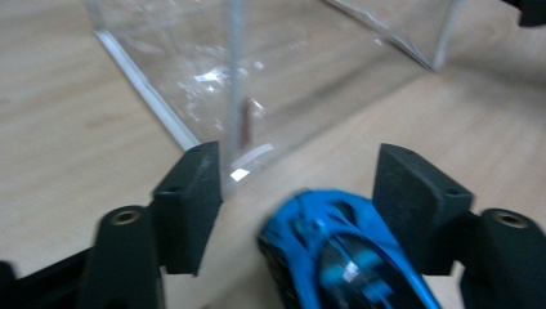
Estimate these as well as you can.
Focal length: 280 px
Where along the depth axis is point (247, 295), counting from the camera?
14.3 centimetres

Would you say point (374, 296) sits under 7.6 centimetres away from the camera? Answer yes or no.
no

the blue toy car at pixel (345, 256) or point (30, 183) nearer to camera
the blue toy car at pixel (345, 256)

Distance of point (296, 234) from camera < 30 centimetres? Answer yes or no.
yes

